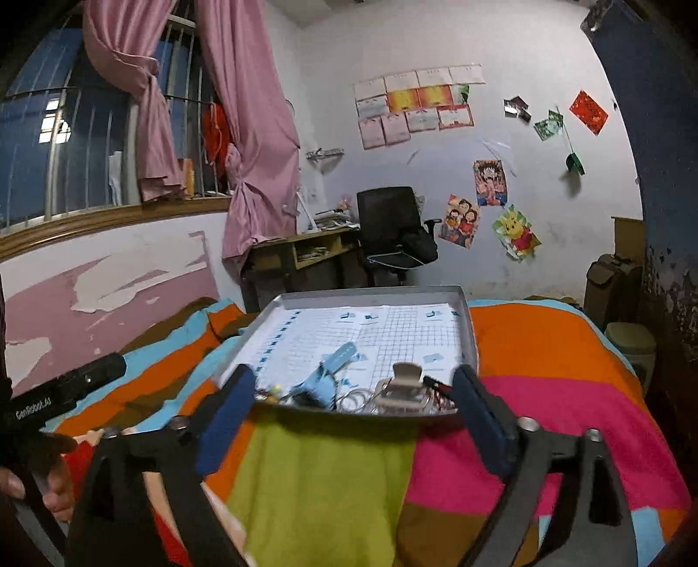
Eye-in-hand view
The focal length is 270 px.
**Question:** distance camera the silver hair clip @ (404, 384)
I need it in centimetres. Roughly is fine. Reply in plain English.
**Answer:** The distance between the lens and the silver hair clip @ (404, 384) is 27cm.

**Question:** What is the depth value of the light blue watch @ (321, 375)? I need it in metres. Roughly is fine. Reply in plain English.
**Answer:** The light blue watch @ (321, 375) appears at a camera distance of 0.30m.

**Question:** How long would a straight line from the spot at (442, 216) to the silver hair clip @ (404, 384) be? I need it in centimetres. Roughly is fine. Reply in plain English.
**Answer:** The real-world distance between the spot at (442, 216) and the silver hair clip @ (404, 384) is approximately 194cm.

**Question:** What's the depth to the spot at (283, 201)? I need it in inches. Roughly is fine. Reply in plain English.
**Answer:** The camera is separated from the spot at (283, 201) by 64in.

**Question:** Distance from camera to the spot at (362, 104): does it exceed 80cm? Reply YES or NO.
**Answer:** YES

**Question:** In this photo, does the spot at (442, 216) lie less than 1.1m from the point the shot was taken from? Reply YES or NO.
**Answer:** NO

